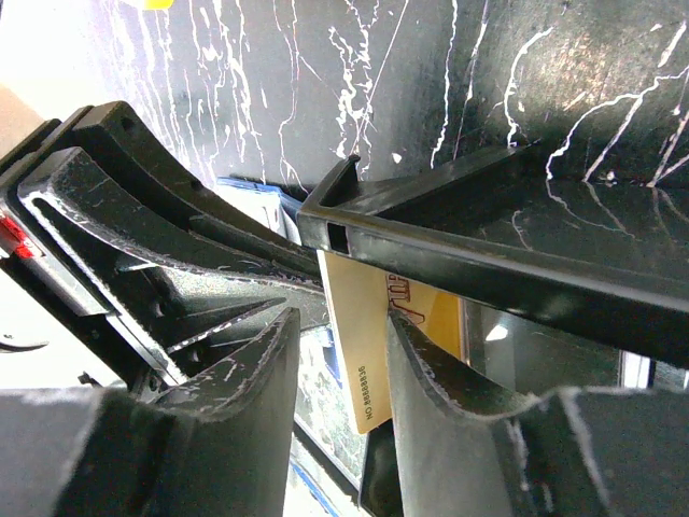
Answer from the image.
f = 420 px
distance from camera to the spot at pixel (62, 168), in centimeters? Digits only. 11.7
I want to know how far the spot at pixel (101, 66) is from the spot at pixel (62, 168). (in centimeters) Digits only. 41.9
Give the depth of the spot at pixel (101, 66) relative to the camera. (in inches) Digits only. 17.6
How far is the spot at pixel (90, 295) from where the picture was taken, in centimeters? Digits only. 13.5
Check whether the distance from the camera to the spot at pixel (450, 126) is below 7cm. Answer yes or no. No
